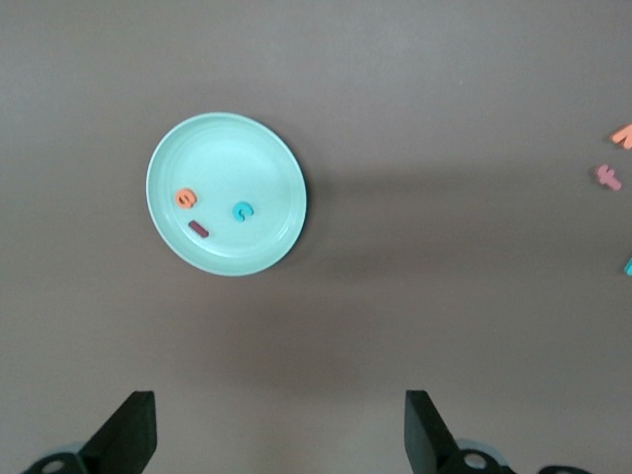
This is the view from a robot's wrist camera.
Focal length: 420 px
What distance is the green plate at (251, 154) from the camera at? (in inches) I'd say 19.7 inches.
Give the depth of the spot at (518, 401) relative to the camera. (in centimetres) Approximately 56.9 centimetres.
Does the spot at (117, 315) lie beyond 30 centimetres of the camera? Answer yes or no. Yes.
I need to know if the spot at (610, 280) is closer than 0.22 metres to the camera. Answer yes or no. No.
